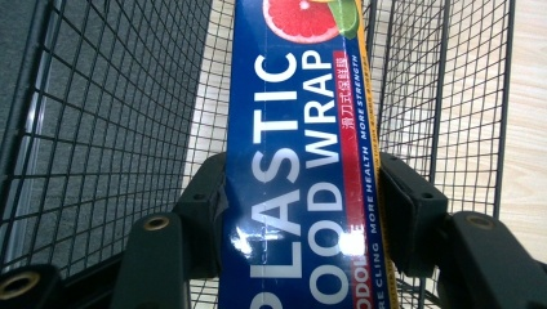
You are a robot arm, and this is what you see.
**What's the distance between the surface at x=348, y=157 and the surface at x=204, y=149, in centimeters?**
25.1 cm

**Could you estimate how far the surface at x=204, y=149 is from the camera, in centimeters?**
31.6 cm

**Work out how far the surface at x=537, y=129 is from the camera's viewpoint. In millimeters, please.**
342 mm

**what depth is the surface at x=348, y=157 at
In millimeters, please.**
86 mm

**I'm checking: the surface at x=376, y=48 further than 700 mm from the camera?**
nope

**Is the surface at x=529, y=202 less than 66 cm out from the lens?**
yep

